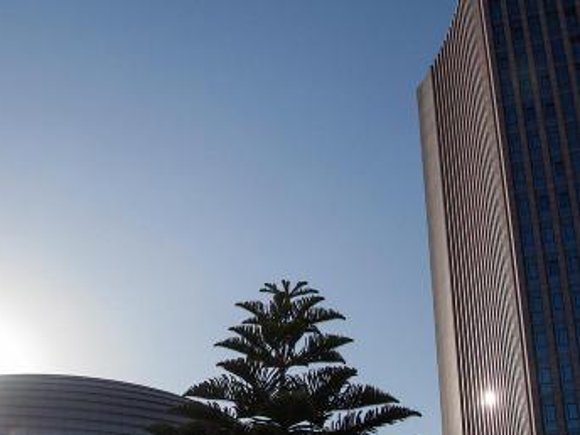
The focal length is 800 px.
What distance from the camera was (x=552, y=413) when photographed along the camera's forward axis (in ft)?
219

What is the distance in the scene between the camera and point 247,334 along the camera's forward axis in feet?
63.5

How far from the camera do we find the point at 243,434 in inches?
702

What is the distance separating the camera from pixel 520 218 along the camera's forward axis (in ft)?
241

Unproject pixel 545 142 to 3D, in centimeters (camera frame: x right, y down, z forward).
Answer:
(2337, -685, 7537)

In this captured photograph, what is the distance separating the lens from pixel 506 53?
3141 inches

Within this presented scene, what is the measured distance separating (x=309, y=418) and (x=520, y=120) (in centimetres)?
6398

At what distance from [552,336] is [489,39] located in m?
30.0

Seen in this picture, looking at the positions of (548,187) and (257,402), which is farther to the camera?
(548,187)

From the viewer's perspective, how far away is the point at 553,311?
69985 millimetres

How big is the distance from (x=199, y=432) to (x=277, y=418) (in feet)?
5.99

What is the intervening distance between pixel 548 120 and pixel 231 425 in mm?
64909

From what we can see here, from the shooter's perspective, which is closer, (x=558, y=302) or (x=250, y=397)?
(x=250, y=397)

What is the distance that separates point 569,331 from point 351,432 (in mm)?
55597

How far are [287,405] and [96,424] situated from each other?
5667 cm

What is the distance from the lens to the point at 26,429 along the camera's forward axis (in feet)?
219

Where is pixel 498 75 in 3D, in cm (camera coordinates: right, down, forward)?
(1994, -1369, 7877)

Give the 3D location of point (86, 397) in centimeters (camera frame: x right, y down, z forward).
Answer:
(-1888, 1669, 7233)

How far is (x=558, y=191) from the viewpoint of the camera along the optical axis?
2902 inches

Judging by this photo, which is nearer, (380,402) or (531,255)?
(380,402)

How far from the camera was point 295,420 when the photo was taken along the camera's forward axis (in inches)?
714
